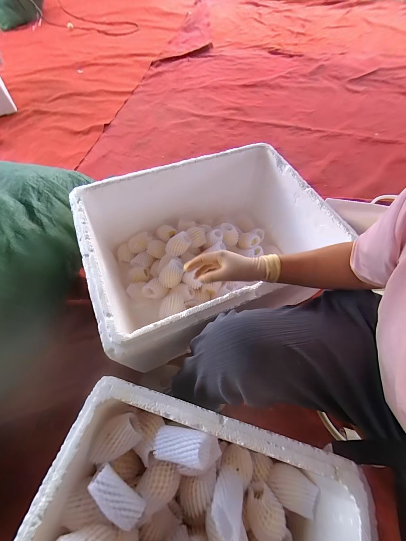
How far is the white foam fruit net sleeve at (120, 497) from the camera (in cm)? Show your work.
Edge pixels: (94, 476), (137, 522)
True span ≈ 9.0 cm
Apparent span = √((137 − 94)² + (522 − 476)²) = 63 px
Focal length ≈ 230 px
Distance from the camera = focal length × true span ÷ apparent span = 230 × 9.0 ÷ 63 = 32.9 cm
